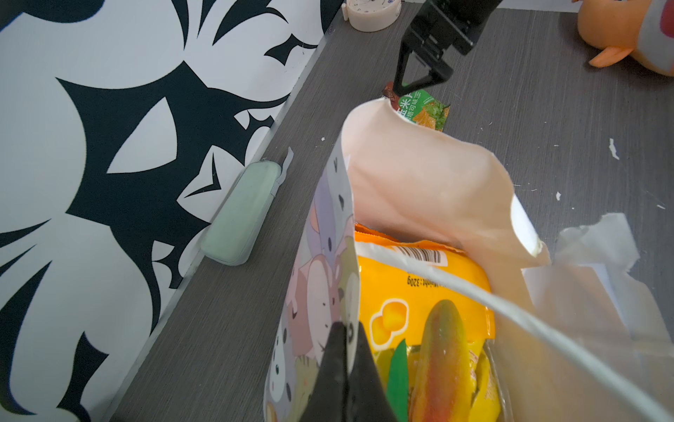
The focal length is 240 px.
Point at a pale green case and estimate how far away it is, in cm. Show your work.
Position in the image: (240, 212)
Edge pixels: (229, 193), (267, 211)
Span in pixels = √((267 − 229)² + (211 − 193)²) = 42 px
Physical span ≈ 7.3 cm
Distance = focal length × physical span / span in pixels = 240 × 7.3 / 42 = 41.7 cm
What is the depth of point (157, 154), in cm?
34.0
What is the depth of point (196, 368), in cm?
34.6
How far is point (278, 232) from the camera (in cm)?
40.2
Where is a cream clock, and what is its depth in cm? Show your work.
Position in the image: (372, 14)
Edge pixels: (343, 16), (398, 16)
Span in pixels = 398 − 343 = 55 px
Physical span ≈ 13.0 cm
Distance = focal length × physical span / span in pixels = 240 × 13.0 / 55 = 56.7 cm
